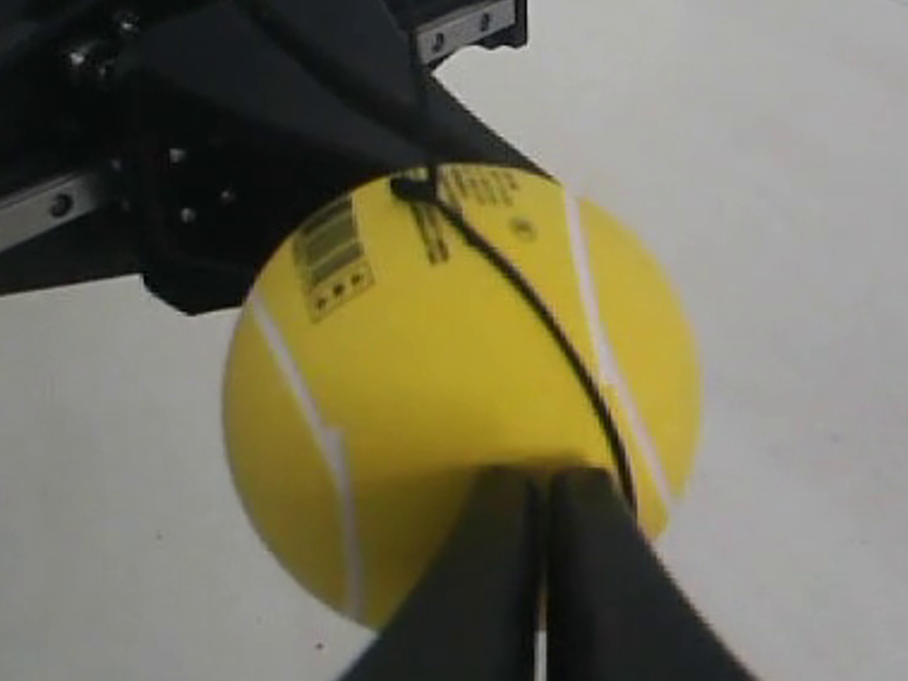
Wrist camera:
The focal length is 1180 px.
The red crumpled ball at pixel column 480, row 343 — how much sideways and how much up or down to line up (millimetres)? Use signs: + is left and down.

Red crumpled ball not visible.

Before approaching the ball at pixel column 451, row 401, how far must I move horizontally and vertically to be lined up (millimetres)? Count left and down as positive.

10, -16

